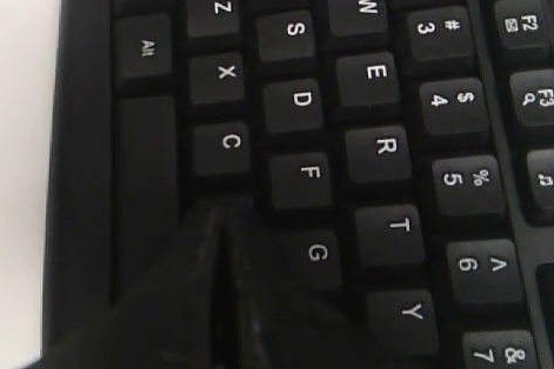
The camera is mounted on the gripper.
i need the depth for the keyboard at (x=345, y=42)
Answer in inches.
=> About 5.9 in.
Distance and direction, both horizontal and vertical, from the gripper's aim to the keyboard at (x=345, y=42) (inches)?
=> Right: 1.3 in, up: 1.6 in.
